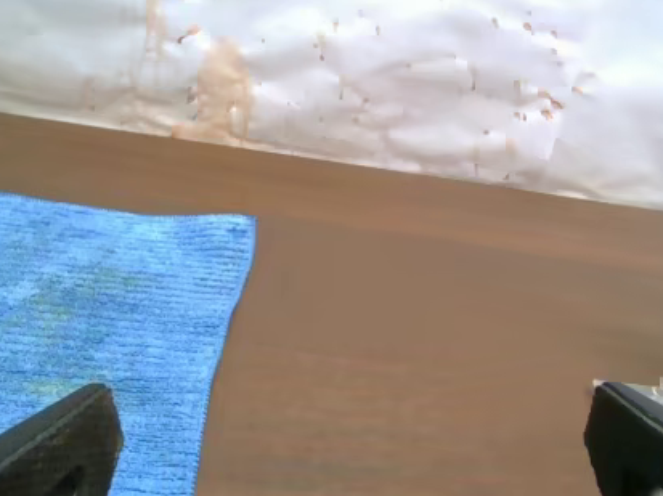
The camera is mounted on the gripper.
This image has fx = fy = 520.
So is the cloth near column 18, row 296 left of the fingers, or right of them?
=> left
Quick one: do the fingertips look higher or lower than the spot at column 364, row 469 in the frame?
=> higher
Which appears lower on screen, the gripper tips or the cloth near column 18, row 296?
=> the gripper tips
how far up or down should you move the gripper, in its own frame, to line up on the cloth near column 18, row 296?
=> 12.4 cm down
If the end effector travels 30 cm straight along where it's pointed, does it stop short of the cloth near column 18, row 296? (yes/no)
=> no
